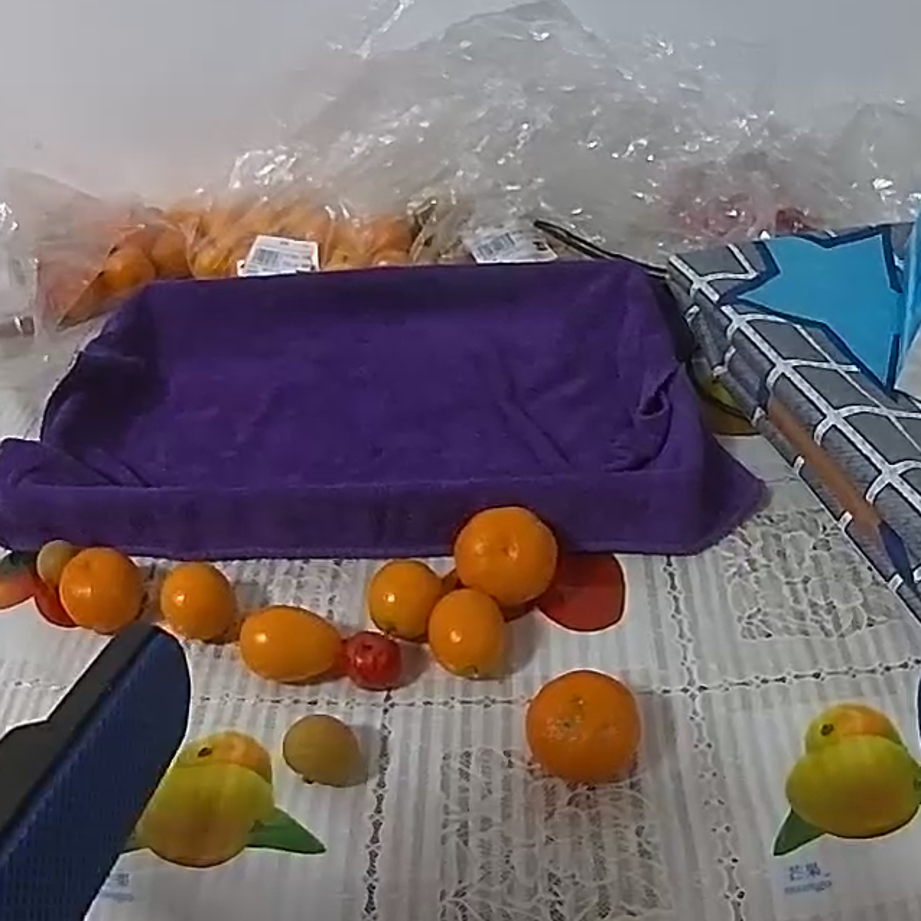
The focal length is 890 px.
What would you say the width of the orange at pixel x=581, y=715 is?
about 4.1 centimeters
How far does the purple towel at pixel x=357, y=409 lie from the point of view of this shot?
about 49.1 centimeters
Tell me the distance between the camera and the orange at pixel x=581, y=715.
about 30.1 centimeters
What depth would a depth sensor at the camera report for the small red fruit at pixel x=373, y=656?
about 33.7 centimeters
